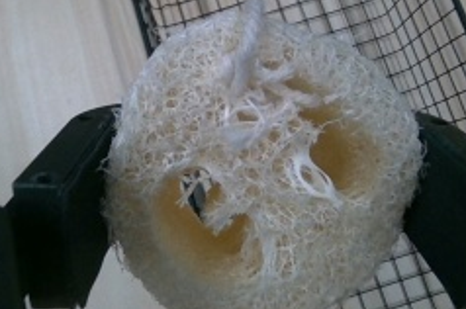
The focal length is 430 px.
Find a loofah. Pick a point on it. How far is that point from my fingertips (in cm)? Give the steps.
Where the fingertips would meet: at (246, 134), depth ≈ 11.2 cm
Loofah: at (267, 122), depth ≈ 6.5 cm
Forward = object depth − fingertip depth = 6.5 − 11.2 = -4.7 cm
Right of the fingertips ≈ -0.1 cm
Down from the fingertips ≈ -0.5 cm
Straight-line distance = √(forward² + right² + down²) = √((-4.7)² + (-0.1)² + (-0.5)²) = 4.7 cm
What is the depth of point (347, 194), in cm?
6.9
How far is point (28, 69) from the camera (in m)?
0.28
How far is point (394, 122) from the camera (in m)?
0.07
